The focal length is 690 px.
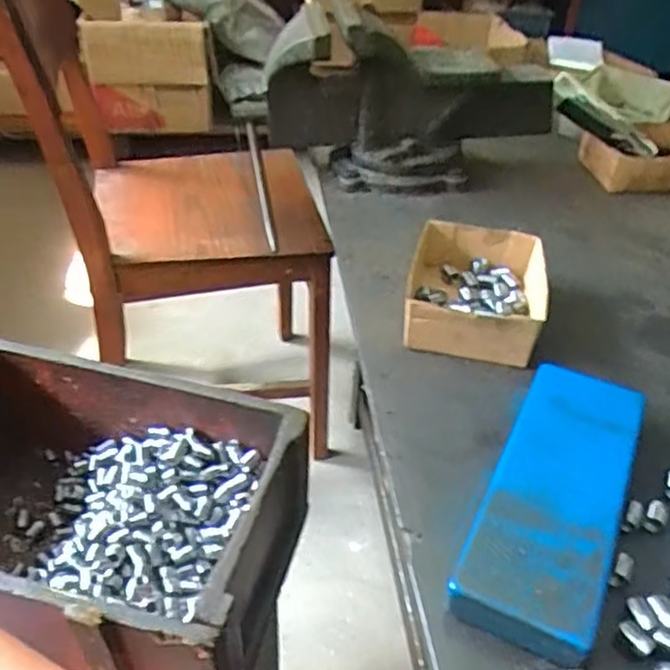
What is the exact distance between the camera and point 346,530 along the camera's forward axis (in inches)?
47.33

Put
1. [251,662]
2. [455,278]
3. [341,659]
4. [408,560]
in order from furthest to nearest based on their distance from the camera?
[341,659]
[455,278]
[251,662]
[408,560]

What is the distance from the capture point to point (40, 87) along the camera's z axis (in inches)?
32.26

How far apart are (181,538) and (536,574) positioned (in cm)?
35.3

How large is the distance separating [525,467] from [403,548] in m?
0.106

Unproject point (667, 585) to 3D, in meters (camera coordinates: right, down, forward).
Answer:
(0.219, 0.164, 0.456)

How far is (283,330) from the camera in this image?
5.320ft

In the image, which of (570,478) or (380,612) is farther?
(380,612)

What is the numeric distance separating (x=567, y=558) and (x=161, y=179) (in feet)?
3.393

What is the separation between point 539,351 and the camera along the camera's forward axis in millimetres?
626

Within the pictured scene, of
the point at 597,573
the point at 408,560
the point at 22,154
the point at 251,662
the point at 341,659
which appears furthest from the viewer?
the point at 22,154

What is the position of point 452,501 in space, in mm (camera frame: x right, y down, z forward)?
(87, 123, 515)

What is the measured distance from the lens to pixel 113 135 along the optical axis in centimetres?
215.7

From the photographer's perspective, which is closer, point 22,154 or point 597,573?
point 597,573

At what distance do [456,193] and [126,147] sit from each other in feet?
5.326

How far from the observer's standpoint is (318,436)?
4.309 feet

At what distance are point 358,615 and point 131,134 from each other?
1.711 metres

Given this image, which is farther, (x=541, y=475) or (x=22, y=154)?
(x=22, y=154)

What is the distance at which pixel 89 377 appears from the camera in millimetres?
698

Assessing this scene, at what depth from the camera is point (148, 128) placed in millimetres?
2217

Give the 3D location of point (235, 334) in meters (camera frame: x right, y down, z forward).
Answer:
(-0.233, -0.001, 1.625)

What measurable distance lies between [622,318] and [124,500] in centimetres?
52.9

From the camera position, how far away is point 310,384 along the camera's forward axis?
125.1 centimetres
